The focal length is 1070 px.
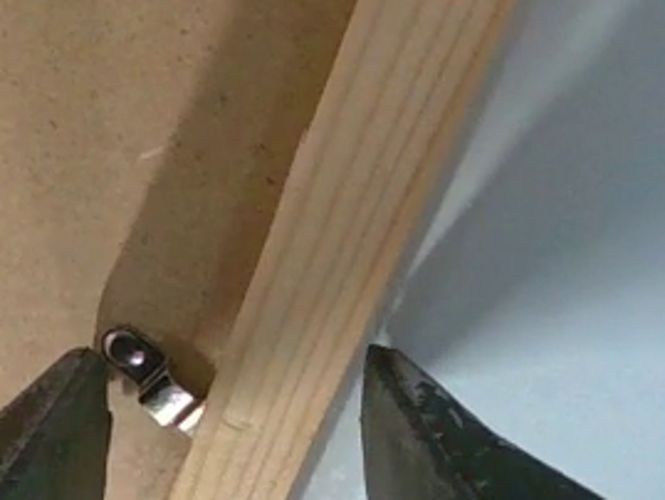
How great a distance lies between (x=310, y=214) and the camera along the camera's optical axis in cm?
12.5

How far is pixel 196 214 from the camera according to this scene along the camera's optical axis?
139 mm

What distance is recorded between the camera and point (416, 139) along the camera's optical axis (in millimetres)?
118

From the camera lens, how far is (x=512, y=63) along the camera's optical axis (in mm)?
129

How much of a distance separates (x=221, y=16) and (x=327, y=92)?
18 mm

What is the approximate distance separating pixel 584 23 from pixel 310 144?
35 millimetres

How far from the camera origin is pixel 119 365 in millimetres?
152

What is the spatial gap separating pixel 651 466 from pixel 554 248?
0.04 metres

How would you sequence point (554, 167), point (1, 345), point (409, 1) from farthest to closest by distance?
1. point (1, 345)
2. point (554, 167)
3. point (409, 1)

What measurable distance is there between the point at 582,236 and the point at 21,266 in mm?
77

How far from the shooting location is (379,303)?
0.433ft

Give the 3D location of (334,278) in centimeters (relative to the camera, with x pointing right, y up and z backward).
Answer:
(0.0, -0.3, -12.9)

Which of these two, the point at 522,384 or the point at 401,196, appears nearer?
the point at 401,196

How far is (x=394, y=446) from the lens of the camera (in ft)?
0.38

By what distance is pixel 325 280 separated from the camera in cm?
12.9

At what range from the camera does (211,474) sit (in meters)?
0.15

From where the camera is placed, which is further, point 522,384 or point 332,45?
point 522,384

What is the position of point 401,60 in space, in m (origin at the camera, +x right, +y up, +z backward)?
(0.007, 0.020, -0.114)

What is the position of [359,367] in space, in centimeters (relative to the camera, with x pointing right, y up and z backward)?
(0.3, -1.6, -14.3)

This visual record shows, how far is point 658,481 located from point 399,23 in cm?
7.9

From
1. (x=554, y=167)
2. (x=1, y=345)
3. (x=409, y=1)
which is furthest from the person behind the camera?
(x=1, y=345)

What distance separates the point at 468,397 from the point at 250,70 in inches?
2.22

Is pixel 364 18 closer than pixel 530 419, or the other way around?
pixel 364 18
